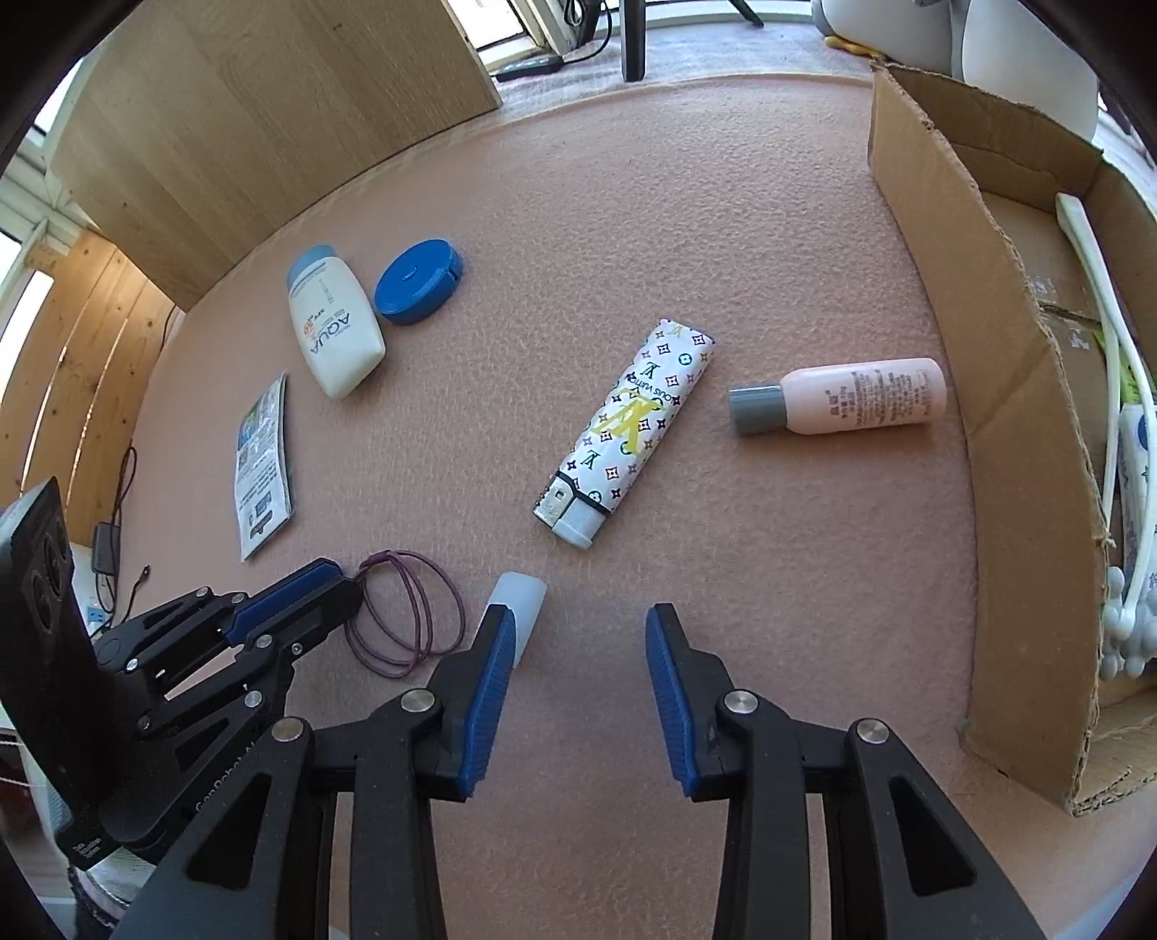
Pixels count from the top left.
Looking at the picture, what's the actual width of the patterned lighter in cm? 2.1 centimeters
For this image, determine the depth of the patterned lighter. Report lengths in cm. 13.6 centimeters
